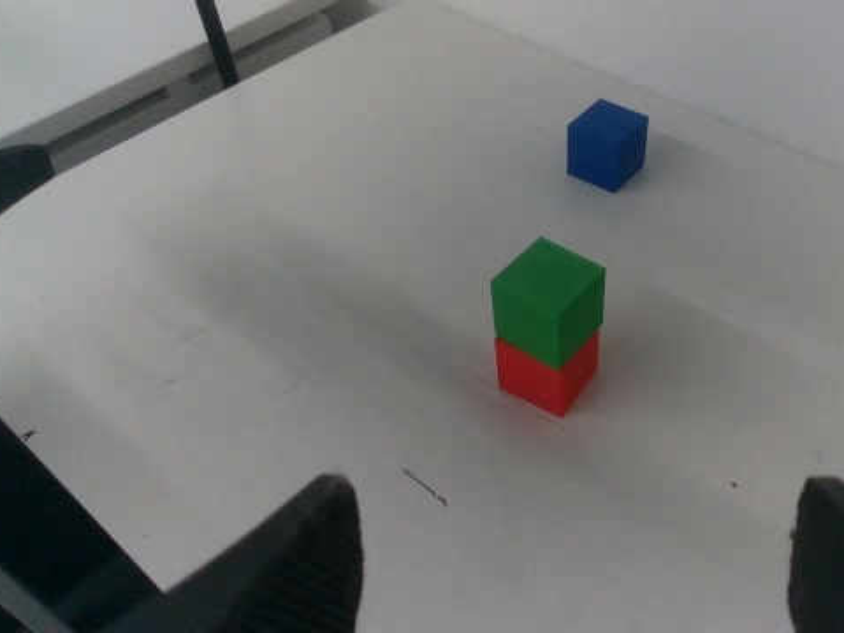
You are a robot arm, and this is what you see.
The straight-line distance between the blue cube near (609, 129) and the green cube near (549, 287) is 24.4 cm.
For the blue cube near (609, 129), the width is 7.2 cm.
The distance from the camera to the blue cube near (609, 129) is 65.7 cm.
